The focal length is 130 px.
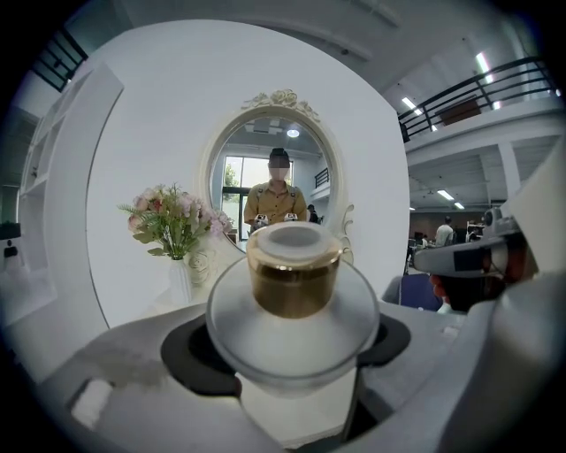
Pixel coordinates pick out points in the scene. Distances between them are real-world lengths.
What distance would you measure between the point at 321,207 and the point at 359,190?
19.5 cm

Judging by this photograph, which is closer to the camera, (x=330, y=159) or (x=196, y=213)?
(x=196, y=213)

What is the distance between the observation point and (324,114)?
439 millimetres

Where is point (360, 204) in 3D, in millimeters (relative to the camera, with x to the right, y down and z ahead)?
(319, -98, 515)

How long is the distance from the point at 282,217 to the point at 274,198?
72 millimetres

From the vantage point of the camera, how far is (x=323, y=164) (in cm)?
47.7

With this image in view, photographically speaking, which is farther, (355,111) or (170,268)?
(355,111)

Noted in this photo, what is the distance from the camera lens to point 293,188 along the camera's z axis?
0.476m

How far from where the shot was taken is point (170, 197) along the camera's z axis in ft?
0.818

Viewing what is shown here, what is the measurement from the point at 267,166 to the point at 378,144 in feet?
1.967

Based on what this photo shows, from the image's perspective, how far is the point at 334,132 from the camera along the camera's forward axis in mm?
457

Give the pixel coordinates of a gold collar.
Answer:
[294,292]

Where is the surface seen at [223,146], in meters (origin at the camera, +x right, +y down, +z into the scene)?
(-0.213, -0.284, 0.397)

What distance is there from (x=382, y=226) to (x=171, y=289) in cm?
86.4

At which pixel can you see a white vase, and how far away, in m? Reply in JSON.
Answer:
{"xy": [182, 280], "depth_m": 0.290}

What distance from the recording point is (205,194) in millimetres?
375

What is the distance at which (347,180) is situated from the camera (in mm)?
482

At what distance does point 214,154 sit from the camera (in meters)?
0.381

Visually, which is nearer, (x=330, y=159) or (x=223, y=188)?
(x=223, y=188)
